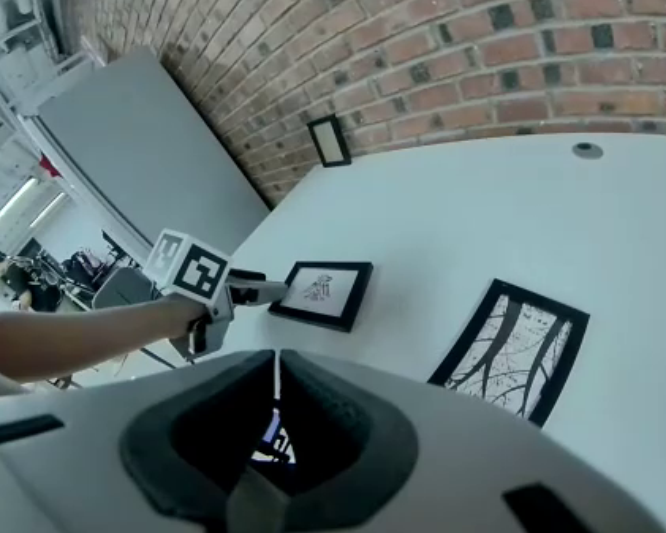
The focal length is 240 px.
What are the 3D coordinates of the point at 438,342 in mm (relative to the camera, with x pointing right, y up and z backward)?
(120, -85, -266)

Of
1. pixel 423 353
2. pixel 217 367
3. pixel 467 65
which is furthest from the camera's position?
pixel 467 65

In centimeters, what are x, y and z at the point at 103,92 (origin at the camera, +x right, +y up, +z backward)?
(-76.8, 59.8, -45.4)

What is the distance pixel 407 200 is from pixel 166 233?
0.413 metres

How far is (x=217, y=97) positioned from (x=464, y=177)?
890 millimetres

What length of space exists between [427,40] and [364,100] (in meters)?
0.212

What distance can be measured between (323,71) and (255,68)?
0.790 ft

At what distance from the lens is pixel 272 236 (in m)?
0.595

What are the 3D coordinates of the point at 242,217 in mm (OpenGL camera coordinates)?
(-396, 216, -991)

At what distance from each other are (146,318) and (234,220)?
81.6cm

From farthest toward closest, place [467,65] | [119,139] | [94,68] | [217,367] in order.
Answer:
[94,68], [119,139], [467,65], [217,367]

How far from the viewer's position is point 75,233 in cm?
276.4

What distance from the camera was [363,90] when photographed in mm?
509

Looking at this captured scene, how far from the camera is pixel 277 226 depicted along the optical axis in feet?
2.031

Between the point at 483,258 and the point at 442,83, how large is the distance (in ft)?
1.267

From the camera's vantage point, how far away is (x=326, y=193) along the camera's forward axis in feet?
2.035

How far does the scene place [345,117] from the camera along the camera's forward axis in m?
0.597

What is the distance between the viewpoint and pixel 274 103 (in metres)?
0.649

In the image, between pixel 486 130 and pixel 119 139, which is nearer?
pixel 486 130

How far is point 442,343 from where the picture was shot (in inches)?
10.38

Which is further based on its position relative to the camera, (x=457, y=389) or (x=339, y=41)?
(x=339, y=41)

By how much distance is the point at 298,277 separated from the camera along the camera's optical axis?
0.430m

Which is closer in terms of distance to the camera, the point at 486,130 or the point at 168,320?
the point at 168,320
